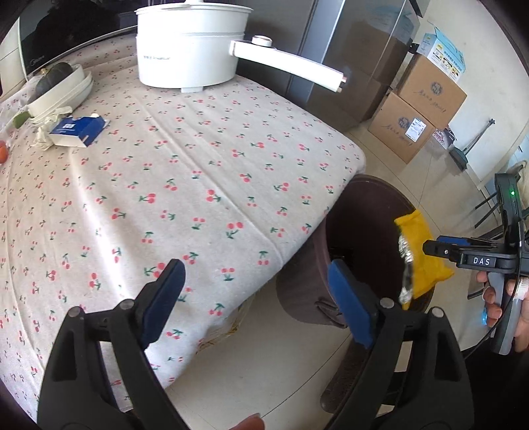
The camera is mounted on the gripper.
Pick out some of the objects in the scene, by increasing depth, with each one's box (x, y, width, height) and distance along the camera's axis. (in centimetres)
brown trash can: [276, 175, 158, 153]; 40.7 cm
brown cardboard box: [368, 92, 67, 71]; 84.4 cm

